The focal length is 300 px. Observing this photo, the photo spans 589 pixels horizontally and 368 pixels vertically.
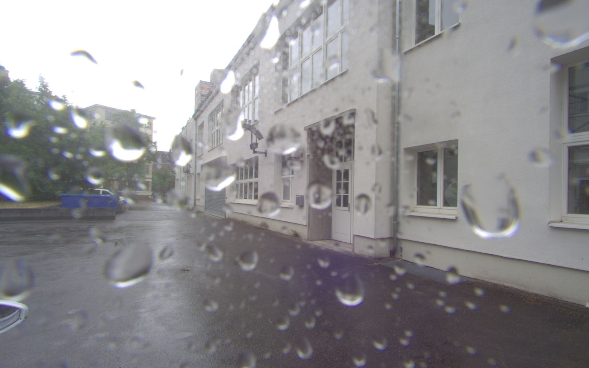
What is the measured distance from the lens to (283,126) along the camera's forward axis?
449 inches

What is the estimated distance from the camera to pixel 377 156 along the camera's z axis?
698 centimetres

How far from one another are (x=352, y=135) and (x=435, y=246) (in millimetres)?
4121

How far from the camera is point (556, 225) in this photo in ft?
14.7

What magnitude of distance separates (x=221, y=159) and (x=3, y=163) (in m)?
14.3

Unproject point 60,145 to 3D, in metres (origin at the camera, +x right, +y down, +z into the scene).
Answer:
(-16.09, -2.94, 20.69)

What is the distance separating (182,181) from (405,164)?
112 feet

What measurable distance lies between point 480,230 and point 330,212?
499 cm

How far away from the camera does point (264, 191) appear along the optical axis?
42.9 ft

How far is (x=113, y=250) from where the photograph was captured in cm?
786

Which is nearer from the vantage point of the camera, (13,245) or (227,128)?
(13,245)

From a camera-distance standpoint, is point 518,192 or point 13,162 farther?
point 13,162

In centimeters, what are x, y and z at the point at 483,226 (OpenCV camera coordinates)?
(334, 62, 535)

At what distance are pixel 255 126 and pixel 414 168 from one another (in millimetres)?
8827

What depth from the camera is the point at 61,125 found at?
855 inches

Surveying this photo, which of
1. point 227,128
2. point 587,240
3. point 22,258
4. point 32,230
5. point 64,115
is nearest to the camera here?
point 587,240

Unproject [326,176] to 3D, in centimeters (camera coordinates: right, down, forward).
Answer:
(102, -43, 985)

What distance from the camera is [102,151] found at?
23812 millimetres

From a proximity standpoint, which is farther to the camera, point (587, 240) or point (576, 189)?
point (576, 189)

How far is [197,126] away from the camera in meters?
28.4

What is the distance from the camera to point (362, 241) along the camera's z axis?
24.1 ft

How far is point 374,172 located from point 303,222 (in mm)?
3527

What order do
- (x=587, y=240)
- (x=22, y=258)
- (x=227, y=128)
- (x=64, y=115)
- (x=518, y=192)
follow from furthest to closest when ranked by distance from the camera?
(x=64, y=115) > (x=227, y=128) > (x=22, y=258) > (x=518, y=192) > (x=587, y=240)
